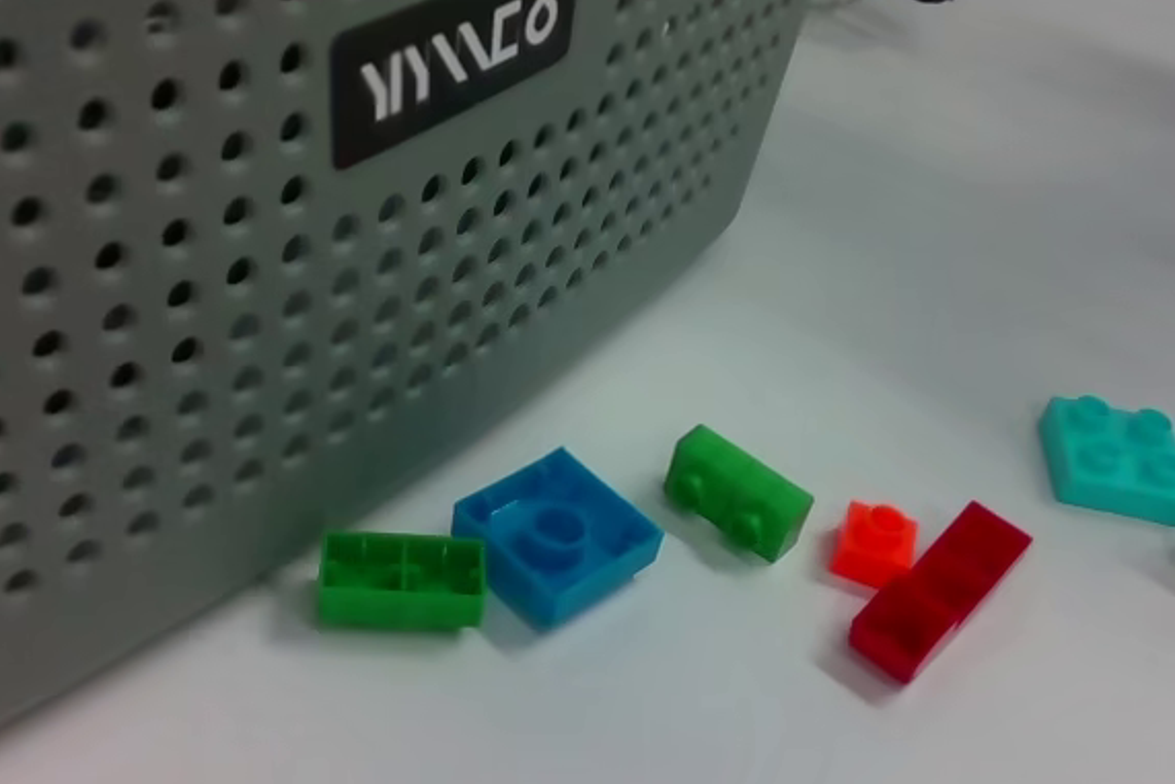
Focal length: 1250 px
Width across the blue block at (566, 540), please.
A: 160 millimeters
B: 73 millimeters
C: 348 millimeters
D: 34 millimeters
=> D
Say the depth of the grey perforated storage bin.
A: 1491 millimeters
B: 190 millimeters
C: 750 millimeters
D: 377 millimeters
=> B
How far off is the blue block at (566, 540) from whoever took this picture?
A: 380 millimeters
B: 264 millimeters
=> B
